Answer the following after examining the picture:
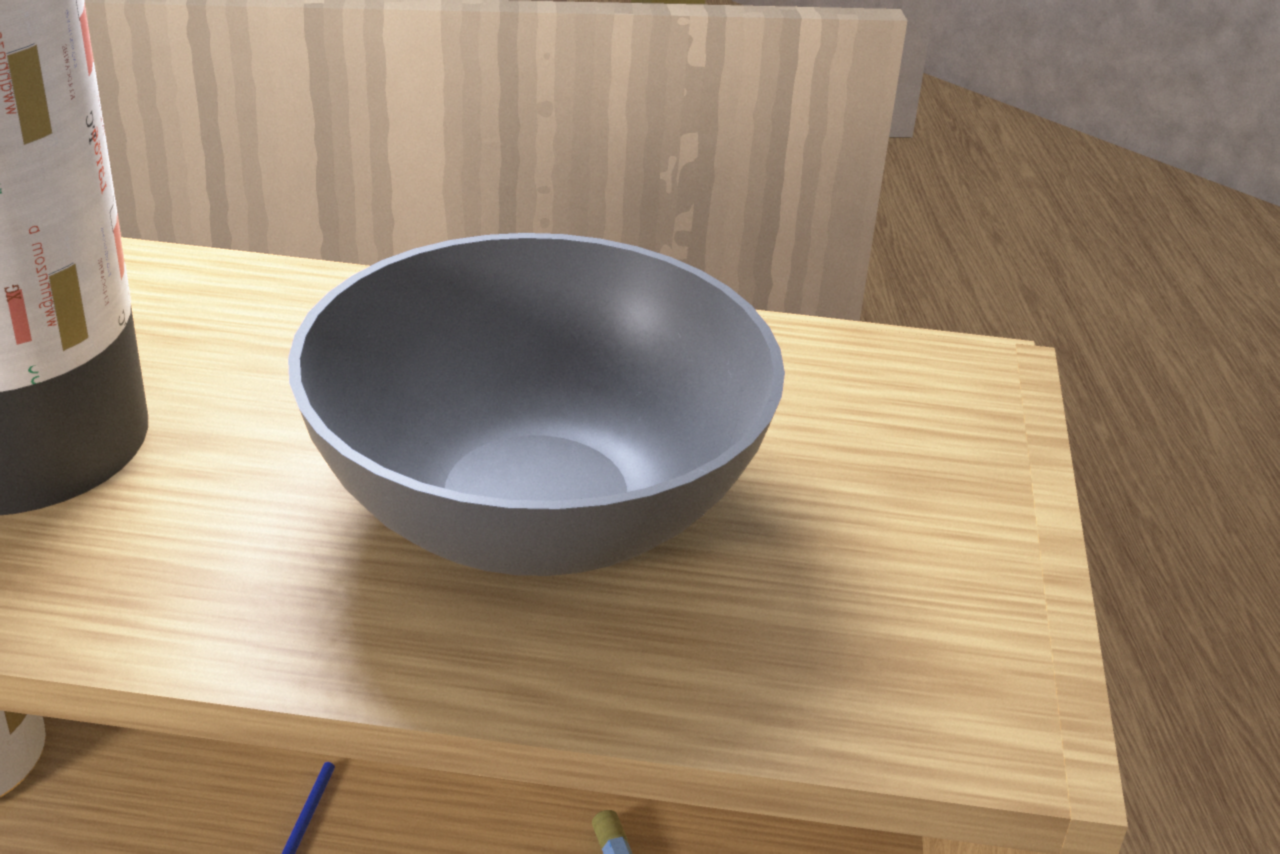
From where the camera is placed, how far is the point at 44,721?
639 mm

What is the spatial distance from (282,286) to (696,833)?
25.9cm

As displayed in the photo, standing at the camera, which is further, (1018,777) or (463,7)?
(463,7)

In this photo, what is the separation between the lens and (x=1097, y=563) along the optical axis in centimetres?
254.8

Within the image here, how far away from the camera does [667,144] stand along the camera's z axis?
41.82 inches

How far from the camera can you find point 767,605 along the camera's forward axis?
421 mm

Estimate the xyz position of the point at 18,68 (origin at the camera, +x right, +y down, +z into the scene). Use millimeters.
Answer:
(-145, -84, 372)

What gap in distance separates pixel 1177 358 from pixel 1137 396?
6.96 inches

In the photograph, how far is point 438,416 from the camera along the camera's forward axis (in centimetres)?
46.5

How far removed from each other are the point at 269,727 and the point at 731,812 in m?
0.28

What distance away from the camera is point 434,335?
46.9cm

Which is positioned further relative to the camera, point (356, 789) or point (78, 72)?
point (356, 789)

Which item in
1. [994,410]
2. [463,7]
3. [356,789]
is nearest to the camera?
[994,410]

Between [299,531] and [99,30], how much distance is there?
0.66 meters

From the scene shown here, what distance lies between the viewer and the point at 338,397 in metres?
0.44

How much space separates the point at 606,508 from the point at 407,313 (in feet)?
0.39

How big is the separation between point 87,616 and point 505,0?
0.69m

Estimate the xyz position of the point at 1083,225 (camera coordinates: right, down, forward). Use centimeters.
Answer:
(96.8, -44.0, 347.7)

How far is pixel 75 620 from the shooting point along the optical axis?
402 mm

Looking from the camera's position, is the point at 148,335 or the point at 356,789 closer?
the point at 148,335

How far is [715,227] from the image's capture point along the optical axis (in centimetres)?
110.2

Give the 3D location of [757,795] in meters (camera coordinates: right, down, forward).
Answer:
(0.028, 0.087, 0.376)

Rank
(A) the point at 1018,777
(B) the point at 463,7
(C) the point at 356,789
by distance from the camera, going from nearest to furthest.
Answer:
(A) the point at 1018,777
(C) the point at 356,789
(B) the point at 463,7
